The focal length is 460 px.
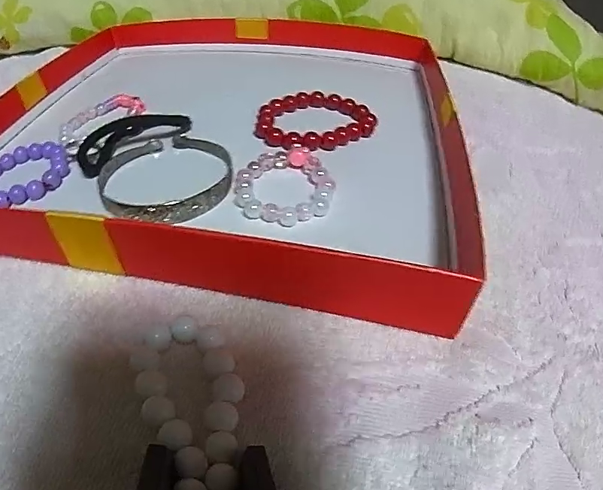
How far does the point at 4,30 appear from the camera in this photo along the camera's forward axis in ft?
1.333

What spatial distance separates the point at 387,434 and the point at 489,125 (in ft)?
0.815

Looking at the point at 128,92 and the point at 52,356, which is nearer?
the point at 52,356

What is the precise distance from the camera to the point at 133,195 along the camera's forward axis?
0.651 ft

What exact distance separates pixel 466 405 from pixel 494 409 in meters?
0.011

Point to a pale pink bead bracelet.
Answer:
(186,380)

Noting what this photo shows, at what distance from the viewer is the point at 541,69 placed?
37.5cm

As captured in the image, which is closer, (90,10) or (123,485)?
(123,485)

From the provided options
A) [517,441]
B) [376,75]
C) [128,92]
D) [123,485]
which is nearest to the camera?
[123,485]

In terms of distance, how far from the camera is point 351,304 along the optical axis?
15.4 cm

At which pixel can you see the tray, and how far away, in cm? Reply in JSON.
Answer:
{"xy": [268, 265], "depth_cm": 14.8}

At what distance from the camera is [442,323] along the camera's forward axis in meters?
0.151

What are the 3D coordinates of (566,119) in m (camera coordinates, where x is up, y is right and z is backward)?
(0.120, 0.237, -0.351)

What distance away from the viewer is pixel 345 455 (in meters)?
0.121

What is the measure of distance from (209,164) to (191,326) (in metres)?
0.097

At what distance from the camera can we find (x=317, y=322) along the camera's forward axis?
0.156 meters

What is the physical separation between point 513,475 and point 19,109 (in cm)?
33.0

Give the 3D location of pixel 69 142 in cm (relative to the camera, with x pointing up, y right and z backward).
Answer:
(6.2, -12.4, -23.0)

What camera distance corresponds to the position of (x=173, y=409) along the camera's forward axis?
0.124 meters
